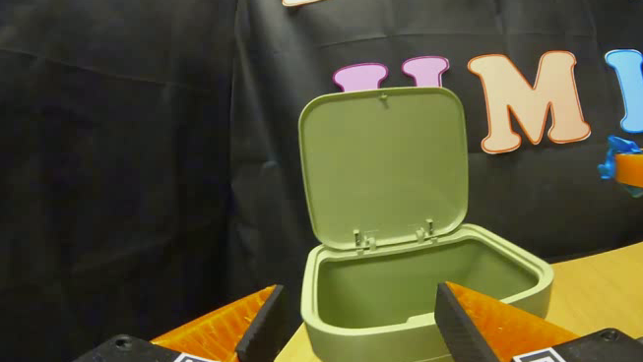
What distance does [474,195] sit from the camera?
737mm

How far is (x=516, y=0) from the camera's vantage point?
1.995 feet

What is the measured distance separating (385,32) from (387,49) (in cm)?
5.8

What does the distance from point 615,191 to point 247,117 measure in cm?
112.0

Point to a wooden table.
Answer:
(621,287)

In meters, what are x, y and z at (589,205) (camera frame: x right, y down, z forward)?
(0.734, 0.105, 0.630)

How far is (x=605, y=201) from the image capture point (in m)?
0.608

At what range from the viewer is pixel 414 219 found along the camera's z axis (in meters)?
0.355

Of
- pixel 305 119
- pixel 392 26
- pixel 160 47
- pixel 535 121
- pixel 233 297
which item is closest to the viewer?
pixel 305 119

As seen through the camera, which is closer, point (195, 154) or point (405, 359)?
point (405, 359)

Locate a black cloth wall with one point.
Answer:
(75, 86)

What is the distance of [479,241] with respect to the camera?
0.328 m

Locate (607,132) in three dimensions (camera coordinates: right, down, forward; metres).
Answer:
(0.776, -0.126, 0.576)

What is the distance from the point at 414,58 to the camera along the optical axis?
0.726 meters

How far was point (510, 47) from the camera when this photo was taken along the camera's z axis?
64.2cm

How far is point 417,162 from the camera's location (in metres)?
0.334

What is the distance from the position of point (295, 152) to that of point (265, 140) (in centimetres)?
10.5

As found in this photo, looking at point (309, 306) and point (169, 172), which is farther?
point (169, 172)

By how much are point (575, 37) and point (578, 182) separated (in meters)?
0.473
